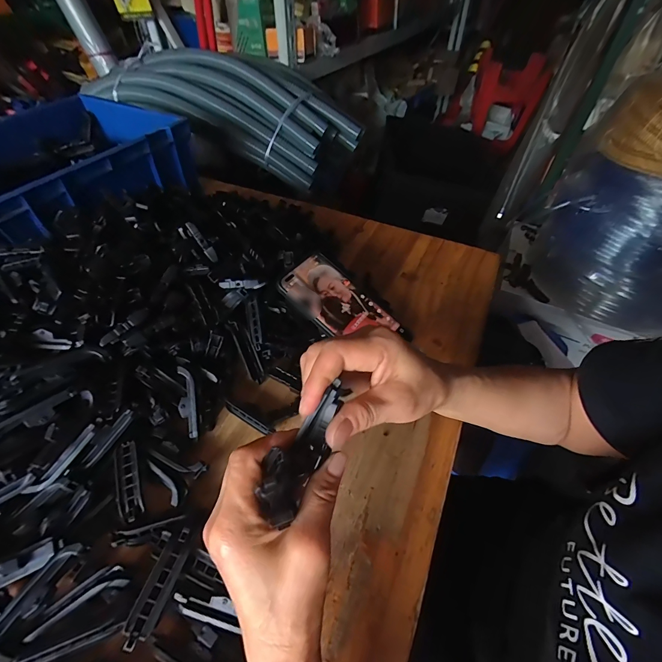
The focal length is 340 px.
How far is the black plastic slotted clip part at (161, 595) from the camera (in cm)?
24.6
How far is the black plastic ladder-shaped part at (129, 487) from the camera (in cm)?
29.1
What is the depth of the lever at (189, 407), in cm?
33.2
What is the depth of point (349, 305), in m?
0.399
